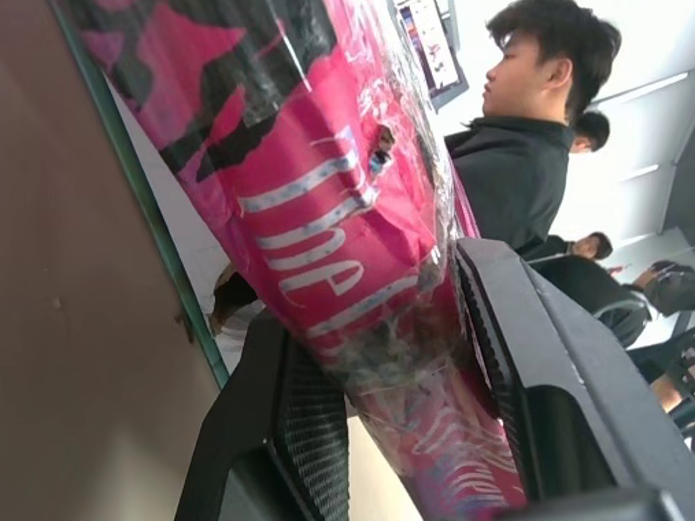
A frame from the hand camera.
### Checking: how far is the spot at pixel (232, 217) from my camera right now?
It's about 60 mm away.

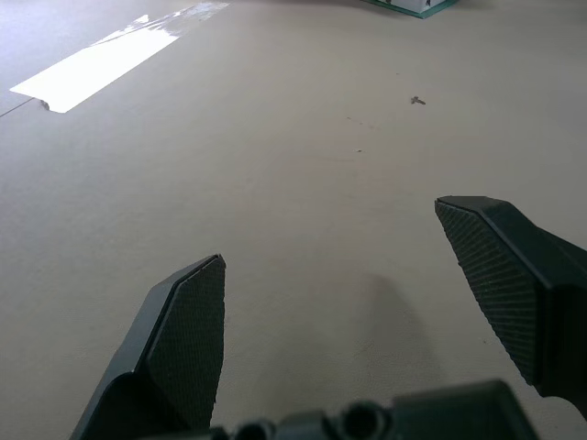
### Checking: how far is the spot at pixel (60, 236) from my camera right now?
It's about 154 mm away.

